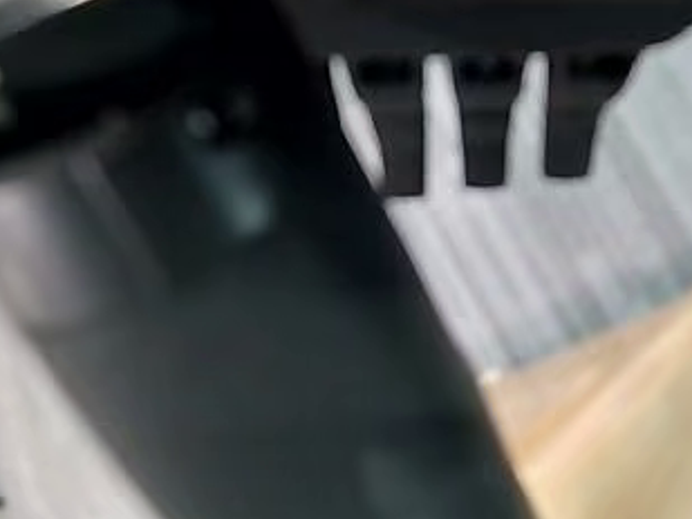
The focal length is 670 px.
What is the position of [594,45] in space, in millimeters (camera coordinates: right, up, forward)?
(29, 25, 76)

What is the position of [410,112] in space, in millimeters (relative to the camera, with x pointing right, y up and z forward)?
(12, 28, 128)

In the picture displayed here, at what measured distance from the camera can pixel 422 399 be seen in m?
0.087

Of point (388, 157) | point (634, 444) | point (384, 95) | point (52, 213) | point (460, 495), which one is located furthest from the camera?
point (634, 444)

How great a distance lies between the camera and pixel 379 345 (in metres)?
0.082

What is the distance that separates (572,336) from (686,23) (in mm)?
808

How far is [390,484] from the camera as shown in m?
0.086

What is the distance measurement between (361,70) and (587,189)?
0.689 meters

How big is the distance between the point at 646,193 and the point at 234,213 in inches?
27.65

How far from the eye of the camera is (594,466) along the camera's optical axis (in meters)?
0.416

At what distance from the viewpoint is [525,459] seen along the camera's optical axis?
412 mm

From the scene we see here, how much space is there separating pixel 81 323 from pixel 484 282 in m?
0.869

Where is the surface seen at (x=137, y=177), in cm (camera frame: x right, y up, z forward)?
(-1.8, 0.8, 6.6)

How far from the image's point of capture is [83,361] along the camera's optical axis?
0.244 ft

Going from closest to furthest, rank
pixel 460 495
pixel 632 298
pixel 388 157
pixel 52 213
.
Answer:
pixel 52 213, pixel 460 495, pixel 388 157, pixel 632 298

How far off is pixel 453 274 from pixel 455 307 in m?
0.052

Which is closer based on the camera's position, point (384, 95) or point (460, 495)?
point (460, 495)

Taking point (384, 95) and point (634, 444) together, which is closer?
point (384, 95)

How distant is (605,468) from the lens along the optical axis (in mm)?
419

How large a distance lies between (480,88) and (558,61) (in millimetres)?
18

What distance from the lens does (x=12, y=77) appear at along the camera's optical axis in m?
0.066

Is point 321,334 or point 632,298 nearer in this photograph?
point 321,334

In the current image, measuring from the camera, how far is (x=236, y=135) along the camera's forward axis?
6.8 centimetres
